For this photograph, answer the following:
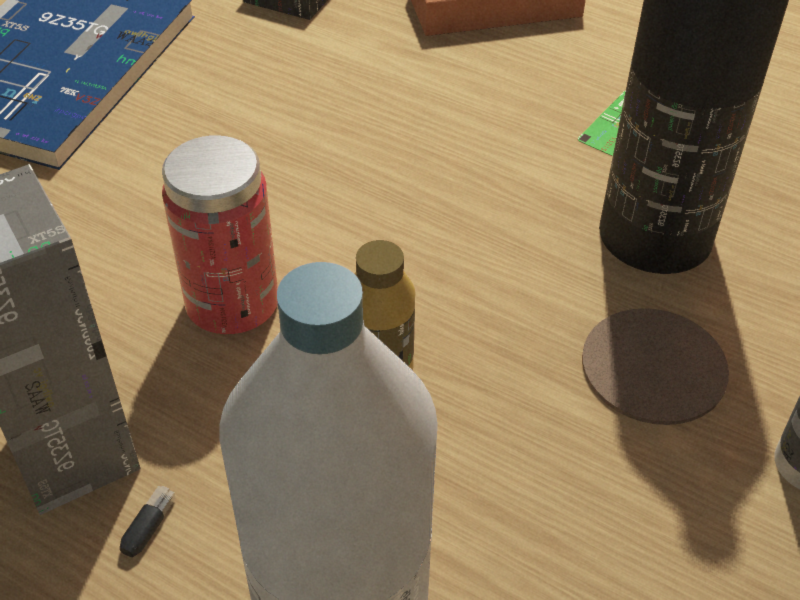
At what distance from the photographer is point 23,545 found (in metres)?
0.665

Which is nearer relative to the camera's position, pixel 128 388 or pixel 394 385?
pixel 394 385

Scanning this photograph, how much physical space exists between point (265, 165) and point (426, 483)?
51.1 centimetres

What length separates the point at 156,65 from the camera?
992 millimetres

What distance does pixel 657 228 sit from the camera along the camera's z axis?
0.789 metres

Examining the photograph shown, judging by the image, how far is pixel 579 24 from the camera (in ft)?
3.416

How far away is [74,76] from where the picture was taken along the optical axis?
94.8 cm

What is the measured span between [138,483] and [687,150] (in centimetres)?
42.1

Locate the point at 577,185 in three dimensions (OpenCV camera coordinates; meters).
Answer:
(0.144, -0.093, 0.888)

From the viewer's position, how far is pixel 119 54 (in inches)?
38.20

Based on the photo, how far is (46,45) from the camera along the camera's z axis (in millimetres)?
978

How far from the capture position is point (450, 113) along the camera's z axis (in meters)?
0.949

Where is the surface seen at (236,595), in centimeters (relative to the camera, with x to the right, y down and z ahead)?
(-9.6, 17.4, 64.4)

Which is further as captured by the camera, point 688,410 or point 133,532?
point 688,410

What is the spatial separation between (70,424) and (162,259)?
21.6 centimetres

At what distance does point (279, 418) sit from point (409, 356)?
0.335 meters

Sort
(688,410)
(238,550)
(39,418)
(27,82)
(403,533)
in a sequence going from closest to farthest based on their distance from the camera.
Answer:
(403,533) → (39,418) → (238,550) → (688,410) → (27,82)
